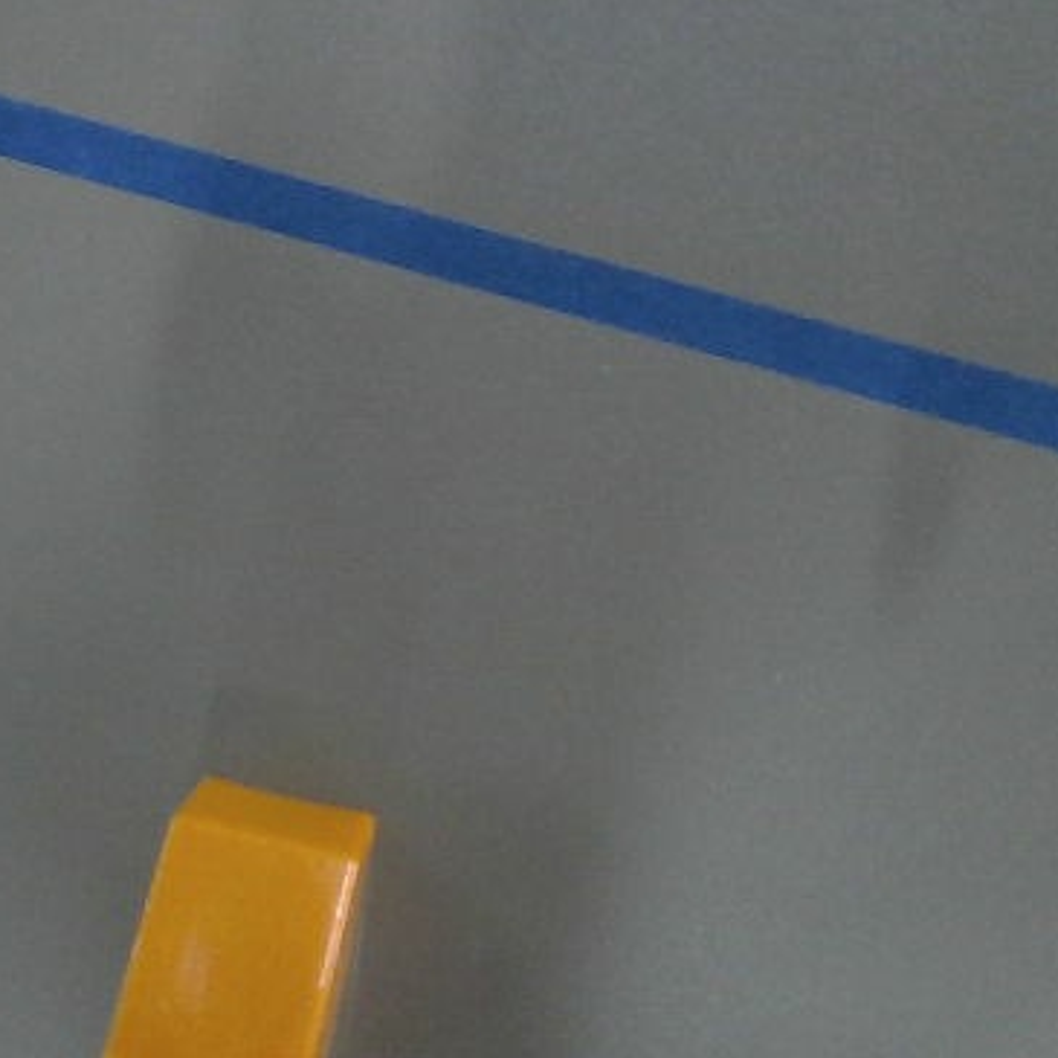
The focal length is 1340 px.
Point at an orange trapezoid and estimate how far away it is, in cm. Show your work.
Position in the image: (236, 949)
Edge pixels: (134, 935), (344, 988)
Size in pixels = √((344 − 134)² + (988 − 935)²) = 217 px
True size ≈ 3.4 cm
Distance from the camera = focal length × true size ÷ size in pixels = 1340 × 3.4 ÷ 217 = 21.0 cm
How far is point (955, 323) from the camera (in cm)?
21.5
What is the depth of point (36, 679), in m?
0.234
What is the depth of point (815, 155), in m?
0.215
